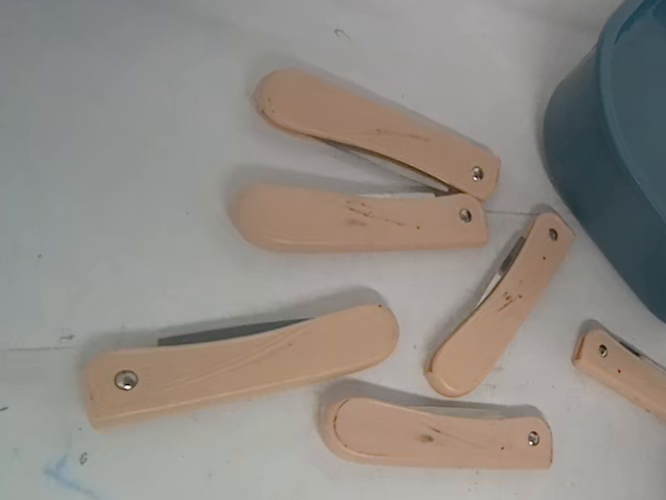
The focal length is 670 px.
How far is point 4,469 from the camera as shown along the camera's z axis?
0.233 m

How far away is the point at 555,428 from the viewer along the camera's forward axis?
0.957 feet

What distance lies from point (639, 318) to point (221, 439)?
0.203 metres

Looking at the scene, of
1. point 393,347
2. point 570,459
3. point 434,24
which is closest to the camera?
point 393,347

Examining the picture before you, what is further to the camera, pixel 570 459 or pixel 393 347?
pixel 570 459

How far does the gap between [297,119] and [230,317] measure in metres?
0.073

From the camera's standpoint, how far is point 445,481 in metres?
0.271

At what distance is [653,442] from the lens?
0.307 m

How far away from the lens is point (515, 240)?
0.306 m

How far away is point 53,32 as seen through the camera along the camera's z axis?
0.265m

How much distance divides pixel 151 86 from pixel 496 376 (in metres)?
0.162

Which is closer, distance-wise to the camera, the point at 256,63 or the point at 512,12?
the point at 256,63

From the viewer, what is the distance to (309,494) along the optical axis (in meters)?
0.255

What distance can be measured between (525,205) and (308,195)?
4.14 inches

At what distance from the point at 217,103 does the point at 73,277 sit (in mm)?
74

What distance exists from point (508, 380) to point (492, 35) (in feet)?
0.510

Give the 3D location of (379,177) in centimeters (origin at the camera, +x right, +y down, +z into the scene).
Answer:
(2.1, -2.8, 29.0)

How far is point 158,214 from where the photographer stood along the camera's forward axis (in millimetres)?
261

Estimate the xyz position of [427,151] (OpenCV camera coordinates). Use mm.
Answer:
(40, -39, 291)

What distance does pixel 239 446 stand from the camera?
0.252 m

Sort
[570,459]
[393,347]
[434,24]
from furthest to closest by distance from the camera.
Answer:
[434,24]
[570,459]
[393,347]

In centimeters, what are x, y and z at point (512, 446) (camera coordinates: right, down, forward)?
(7.4, 7.8, 27.3)

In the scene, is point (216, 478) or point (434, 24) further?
point (434, 24)
